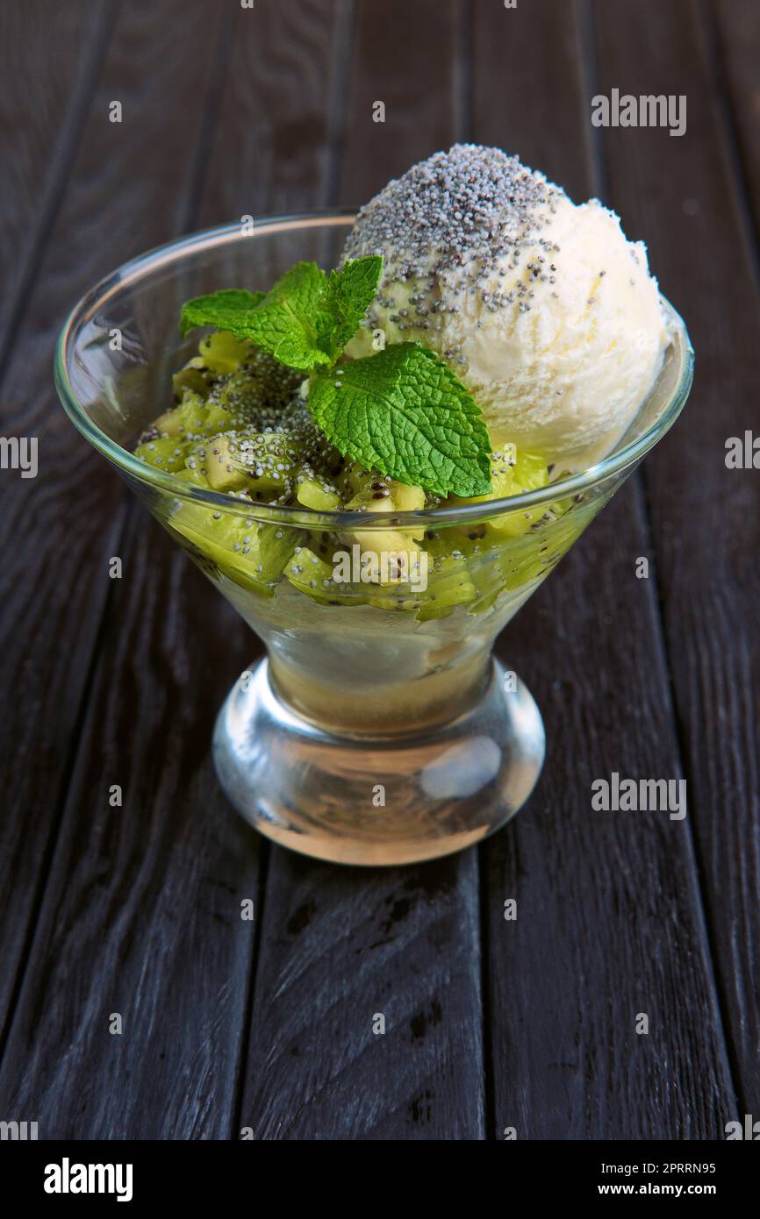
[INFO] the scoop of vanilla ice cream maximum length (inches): 2.3
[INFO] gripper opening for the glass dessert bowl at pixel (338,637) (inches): 4.3
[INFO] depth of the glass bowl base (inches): 14.0
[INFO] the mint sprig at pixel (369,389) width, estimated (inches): 1.1
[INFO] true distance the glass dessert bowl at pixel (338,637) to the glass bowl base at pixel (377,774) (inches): 1.8
